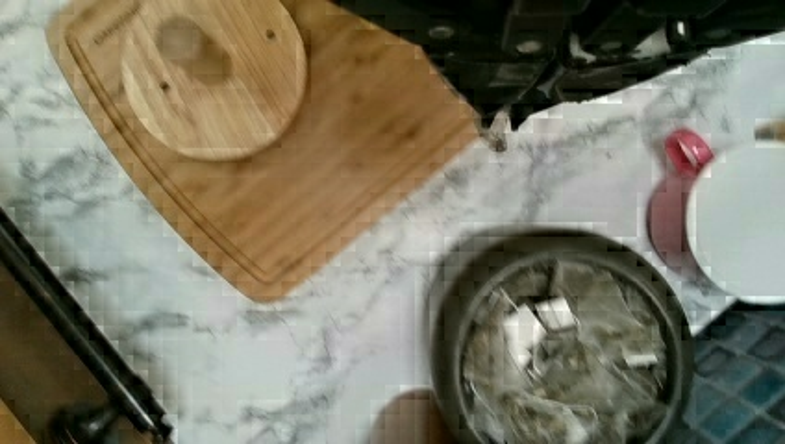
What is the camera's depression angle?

approx. 88 deg

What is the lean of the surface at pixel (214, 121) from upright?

approx. 88 deg

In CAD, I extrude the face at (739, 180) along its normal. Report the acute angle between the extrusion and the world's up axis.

approx. 3 deg

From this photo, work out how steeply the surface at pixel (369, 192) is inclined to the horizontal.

approx. 6 deg

